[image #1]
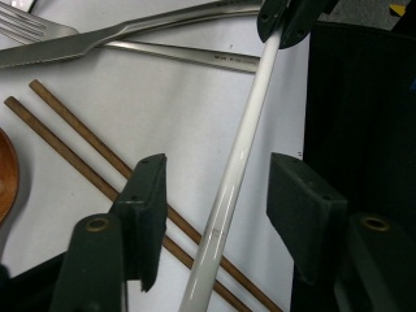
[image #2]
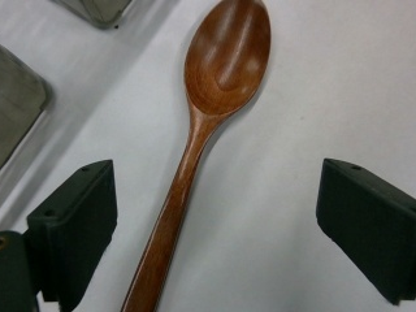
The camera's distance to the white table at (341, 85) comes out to 6.3 in.
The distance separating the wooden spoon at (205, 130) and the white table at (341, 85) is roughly 3.2 in.
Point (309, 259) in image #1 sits 3.1 in from the camera.
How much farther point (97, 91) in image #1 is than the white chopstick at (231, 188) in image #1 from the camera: 3.6 in.
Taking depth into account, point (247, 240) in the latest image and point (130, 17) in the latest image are 5.6 in apart.
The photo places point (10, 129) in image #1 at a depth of 6.9 in.
